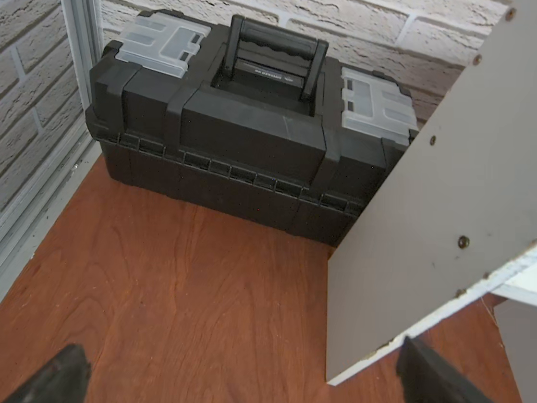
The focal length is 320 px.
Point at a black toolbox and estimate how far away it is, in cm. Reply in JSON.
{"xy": [216, 119], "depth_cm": 35.1}
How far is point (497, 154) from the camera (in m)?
0.198
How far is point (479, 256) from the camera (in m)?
0.190
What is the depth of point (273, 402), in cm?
34.2
